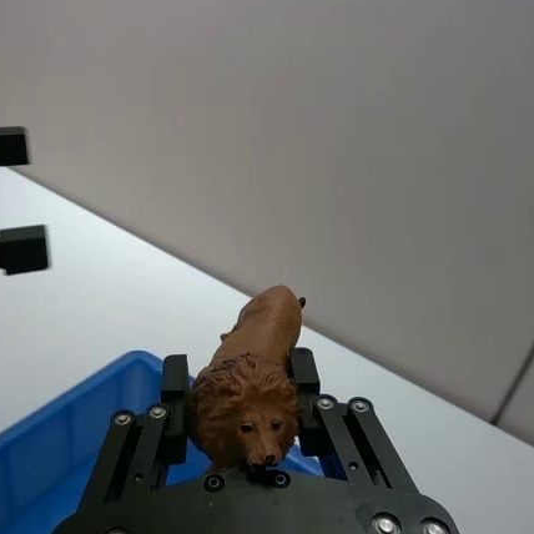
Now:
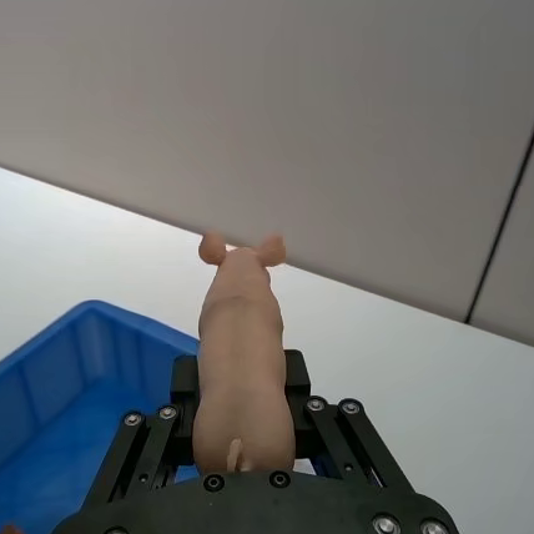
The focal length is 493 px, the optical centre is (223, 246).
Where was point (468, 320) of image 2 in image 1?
[495, 421]
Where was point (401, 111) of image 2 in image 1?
[456, 212]
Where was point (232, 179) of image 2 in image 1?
[280, 244]
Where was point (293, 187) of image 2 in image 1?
[339, 263]
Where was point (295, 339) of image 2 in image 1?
hidden
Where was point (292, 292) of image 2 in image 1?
[324, 364]
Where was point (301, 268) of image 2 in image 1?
[334, 340]
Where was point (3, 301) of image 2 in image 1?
[47, 329]
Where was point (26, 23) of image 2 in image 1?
[108, 68]
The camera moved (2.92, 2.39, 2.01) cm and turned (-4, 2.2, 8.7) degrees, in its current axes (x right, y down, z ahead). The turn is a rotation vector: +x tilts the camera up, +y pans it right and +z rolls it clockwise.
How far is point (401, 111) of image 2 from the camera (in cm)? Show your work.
Match in image 1: (456, 212)
Lens distortion: small
Corrected for the turn = (456, 212) rotated by (4, -2.2, -8.7) degrees = (425, 145)
Shift in y = 145 - 111 = 34 px
Pixels from centre = 145 - 246 = -101 px
Depth = (focal length × move down - pixels from centre × move ahead) / shift = (493 × 2.39 - (-101) × 2.01) / 34 = (1178.27 - (-203.01)) / 34 = 1381.28 / 34 = 40.6 cm
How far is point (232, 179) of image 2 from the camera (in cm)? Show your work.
Match in image 1: (280, 244)
Lens distortion: small
Corrected for the turn = (280, 244) rotated by (4, -2.2, -8.7) degrees = (258, 203)
Shift in x = 258 - 232 = 26 px
Pixels from centre = 258 - 223 = 35 px
Depth = (focal length × move right - pixels from centre × move ahead) / shift = (493 × 2.92 - 35 × 2.01) / 26 = (1439.56 - 70.35) / 26 = 1369.21 / 26 = 52.7 cm
